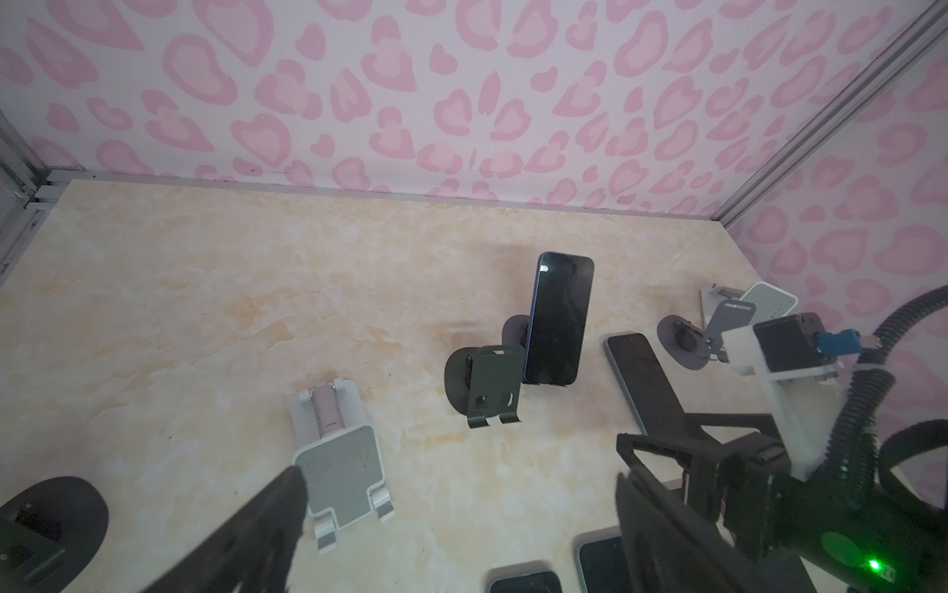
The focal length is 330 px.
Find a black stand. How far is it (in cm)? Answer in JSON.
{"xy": [482, 371], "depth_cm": 33.8}
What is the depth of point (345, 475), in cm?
27.6
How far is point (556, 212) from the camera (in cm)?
60.9
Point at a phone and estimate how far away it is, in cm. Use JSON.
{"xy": [564, 273], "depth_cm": 38.6}
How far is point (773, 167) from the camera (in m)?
0.641
